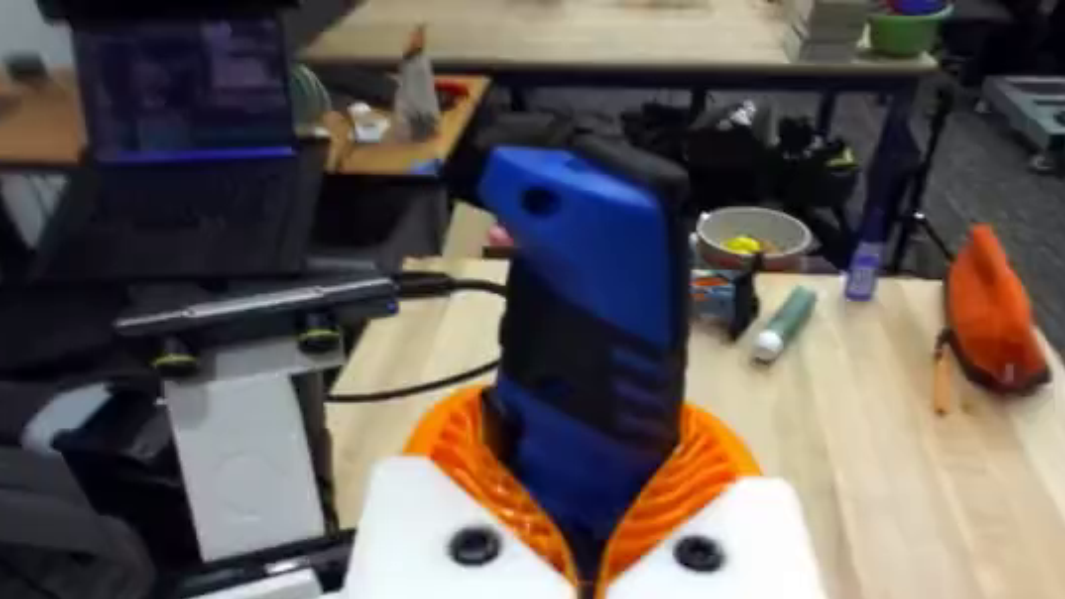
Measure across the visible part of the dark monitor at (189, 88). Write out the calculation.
Physical size ≈ 30.1 cm
Opposite edges: (83, 95), (287, 82)
Size in pixels = √((287 - 83)² + (95 - 82)²) = 204 px
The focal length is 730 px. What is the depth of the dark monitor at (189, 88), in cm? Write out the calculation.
Depth = focal length × physical size / size in pixels = 730 × 30.1 / 204 = 107.7 cm
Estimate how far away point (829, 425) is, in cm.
70.8
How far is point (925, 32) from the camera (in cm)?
201.1
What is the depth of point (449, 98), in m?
1.754
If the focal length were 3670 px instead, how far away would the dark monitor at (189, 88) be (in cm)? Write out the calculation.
Depth = focal length × physical size / size in pixels = 3670 × 30.1 / 204 = 541.5 cm
